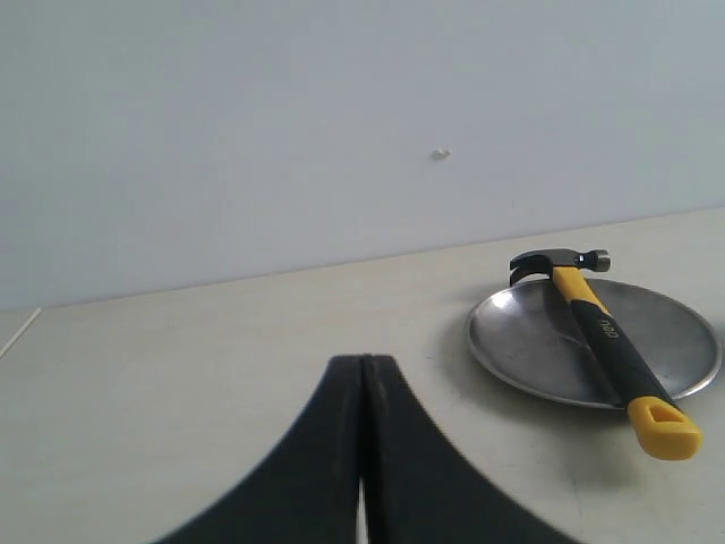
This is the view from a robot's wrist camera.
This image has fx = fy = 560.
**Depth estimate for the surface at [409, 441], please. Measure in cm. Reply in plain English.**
Estimated at 8.2 cm.

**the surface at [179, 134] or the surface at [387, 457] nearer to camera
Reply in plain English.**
It's the surface at [387, 457].

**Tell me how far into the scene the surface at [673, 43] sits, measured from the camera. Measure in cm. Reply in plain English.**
Depth: 63.3 cm.

